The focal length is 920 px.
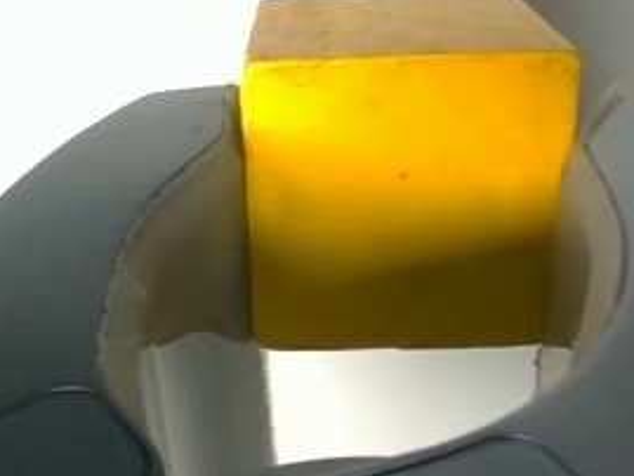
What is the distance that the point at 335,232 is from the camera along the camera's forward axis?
4.31 inches

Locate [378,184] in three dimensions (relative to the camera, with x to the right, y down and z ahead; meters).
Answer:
(0.007, -0.006, 0.107)

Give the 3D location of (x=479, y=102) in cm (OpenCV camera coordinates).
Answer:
(1.8, -1.5, 10.3)

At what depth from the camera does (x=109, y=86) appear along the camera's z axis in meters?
0.268

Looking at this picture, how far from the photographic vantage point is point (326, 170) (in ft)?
0.350

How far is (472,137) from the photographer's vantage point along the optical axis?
0.105 m

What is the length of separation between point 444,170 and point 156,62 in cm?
17.5

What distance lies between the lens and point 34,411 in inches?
2.93

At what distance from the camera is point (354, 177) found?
10.7 cm

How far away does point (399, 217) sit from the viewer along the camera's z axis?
0.108 m

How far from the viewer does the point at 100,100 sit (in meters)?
0.270

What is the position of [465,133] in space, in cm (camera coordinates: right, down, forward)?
(1.7, -1.2, 10.5)

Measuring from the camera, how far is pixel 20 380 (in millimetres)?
77
